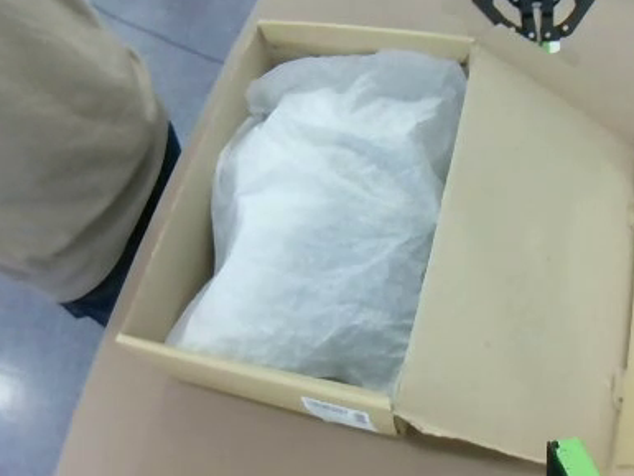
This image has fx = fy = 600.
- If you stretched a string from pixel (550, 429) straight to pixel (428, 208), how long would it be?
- 19.3 cm.
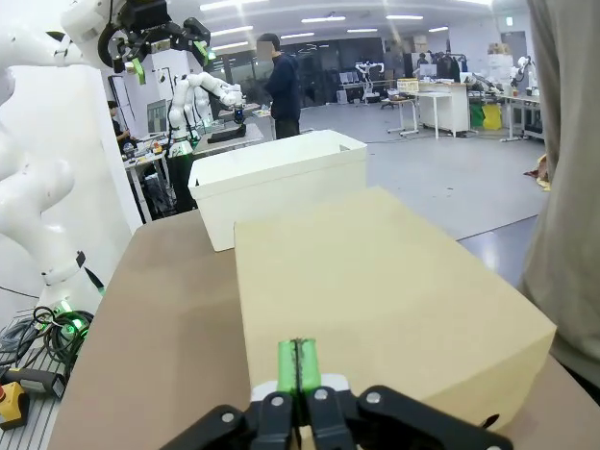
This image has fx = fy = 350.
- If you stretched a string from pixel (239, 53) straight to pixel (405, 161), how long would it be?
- 313.6 cm.
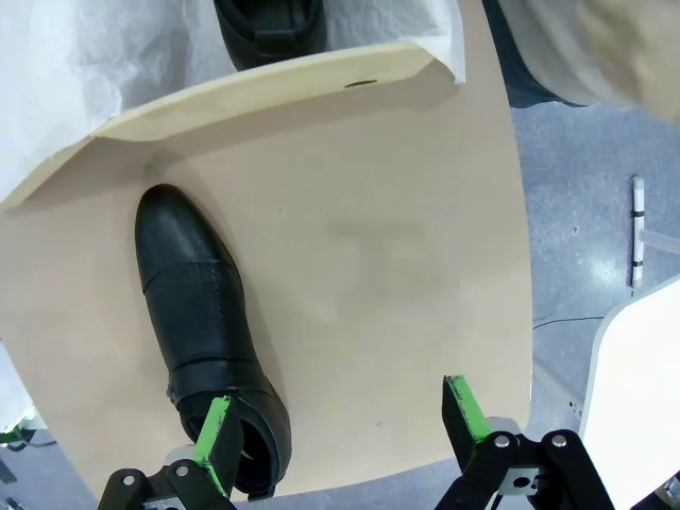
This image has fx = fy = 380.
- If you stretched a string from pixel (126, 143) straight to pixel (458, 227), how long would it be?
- 30.5 cm.
